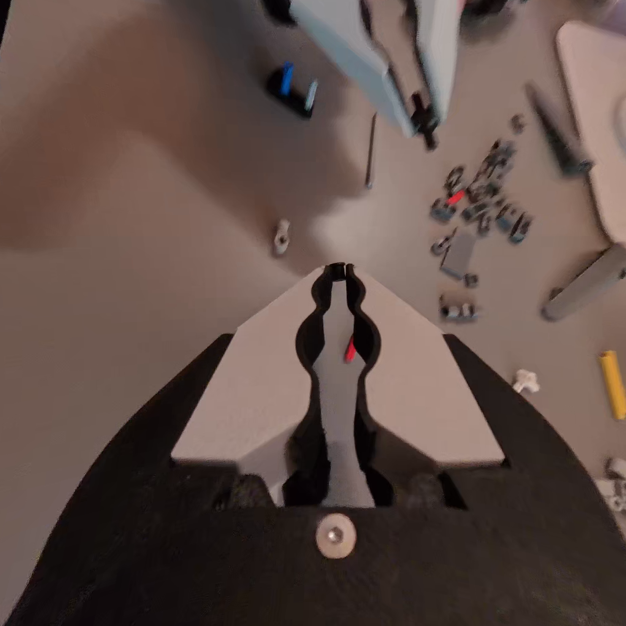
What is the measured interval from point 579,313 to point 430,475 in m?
0.233

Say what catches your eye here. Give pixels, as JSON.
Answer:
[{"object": "small black pin", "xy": [336, 272]}]

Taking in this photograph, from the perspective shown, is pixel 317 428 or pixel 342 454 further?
pixel 342 454

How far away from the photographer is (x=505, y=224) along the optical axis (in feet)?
0.723

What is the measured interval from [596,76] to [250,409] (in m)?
0.408

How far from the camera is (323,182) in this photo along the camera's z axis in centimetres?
20.3

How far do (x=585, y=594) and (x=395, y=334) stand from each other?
2.38 inches

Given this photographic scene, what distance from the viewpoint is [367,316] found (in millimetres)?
101

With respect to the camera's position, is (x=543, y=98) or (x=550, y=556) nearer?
(x=550, y=556)

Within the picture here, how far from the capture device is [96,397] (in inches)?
6.17

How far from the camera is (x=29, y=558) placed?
0.141m

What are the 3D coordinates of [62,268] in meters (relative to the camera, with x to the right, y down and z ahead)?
(-0.113, -0.021, 0.165)

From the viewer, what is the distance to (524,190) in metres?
0.235

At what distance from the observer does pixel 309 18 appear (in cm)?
12.3

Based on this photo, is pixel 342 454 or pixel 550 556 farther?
pixel 342 454

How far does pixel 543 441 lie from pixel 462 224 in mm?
184

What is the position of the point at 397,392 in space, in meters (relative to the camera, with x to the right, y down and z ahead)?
(0.020, 0.018, 0.076)

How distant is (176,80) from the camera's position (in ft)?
0.644
